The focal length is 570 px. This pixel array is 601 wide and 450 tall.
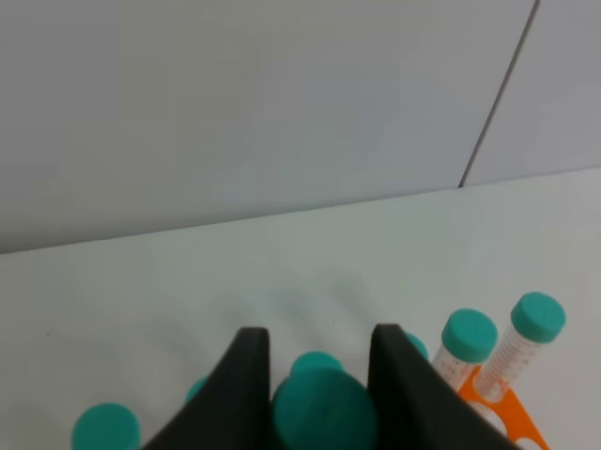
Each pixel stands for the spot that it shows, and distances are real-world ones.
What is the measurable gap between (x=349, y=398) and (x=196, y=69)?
0.306 metres

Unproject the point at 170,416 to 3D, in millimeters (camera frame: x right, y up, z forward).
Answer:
(-79, -110, 334)

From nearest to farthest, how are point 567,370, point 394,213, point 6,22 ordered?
point 6,22
point 567,370
point 394,213

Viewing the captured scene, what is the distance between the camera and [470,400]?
30.0 cm

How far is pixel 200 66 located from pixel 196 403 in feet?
1.019

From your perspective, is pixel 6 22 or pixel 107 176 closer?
pixel 6 22

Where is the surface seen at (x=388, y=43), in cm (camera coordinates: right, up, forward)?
(5.8, 13.0, 40.2)

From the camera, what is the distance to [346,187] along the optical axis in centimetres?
49.2

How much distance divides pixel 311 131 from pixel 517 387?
0.231 m

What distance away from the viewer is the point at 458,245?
0.483 meters

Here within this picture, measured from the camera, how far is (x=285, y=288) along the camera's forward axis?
0.420 m

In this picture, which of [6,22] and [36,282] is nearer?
[6,22]

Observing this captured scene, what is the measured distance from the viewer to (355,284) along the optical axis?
0.433 m

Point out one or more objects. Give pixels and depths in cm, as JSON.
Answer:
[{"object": "test tube", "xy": [325, 411], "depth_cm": 10.0}]

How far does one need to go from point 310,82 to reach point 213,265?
5.96 inches

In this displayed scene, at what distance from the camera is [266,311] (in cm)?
40.1

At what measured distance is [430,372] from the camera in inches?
3.91

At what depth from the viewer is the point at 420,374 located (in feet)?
0.322
